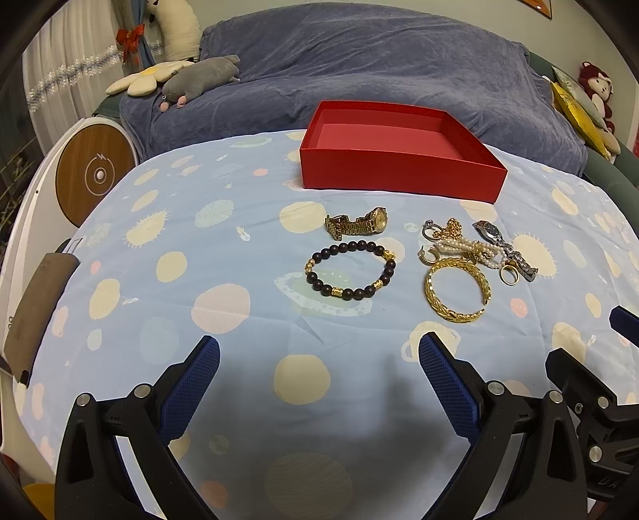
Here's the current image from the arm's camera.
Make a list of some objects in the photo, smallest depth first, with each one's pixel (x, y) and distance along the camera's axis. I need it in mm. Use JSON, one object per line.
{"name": "gold ring", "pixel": [448, 315], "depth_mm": 161}
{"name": "pearl bracelet", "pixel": [484, 253], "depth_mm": 187}
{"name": "gold wristwatch", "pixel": [375, 221], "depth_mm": 211}
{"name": "red box", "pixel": [345, 145], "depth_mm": 345}
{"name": "gray plush toy", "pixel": [191, 82], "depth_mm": 757}

